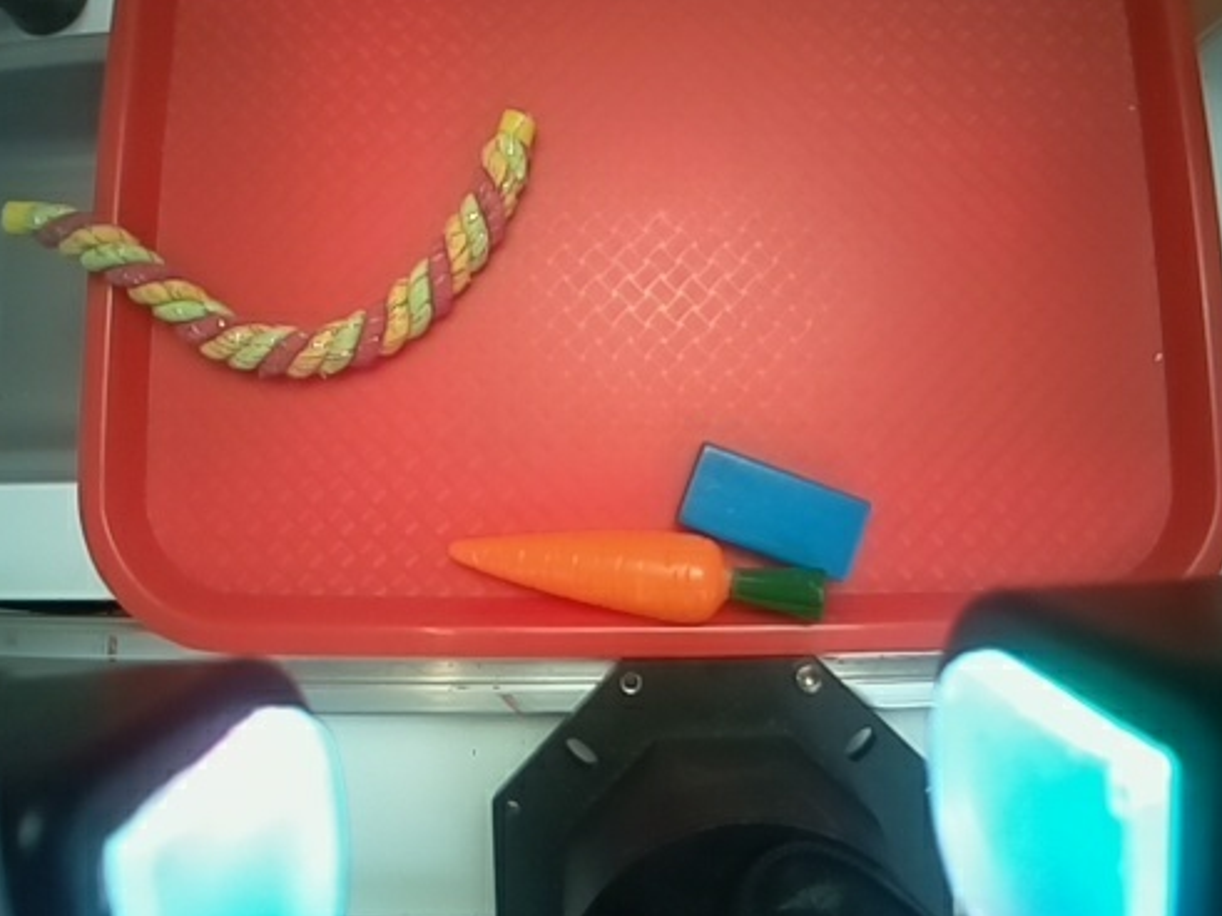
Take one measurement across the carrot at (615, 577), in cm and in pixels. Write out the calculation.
Actual size ~ 11.0 cm
Endpoints: (494, 577), (820, 577)
Size in the image = 820 - 494 = 326 px
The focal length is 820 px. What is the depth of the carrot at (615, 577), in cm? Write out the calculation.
Distance = focal length * actual size / size in the image = 820 * 11.0 / 326 = 27.7 cm
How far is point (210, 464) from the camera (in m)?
0.29
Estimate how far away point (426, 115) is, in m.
0.30
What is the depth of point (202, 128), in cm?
30.0
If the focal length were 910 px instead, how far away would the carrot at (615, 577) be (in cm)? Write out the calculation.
Distance = focal length * actual size / size in the image = 910 * 11.0 / 326 = 30.7 cm
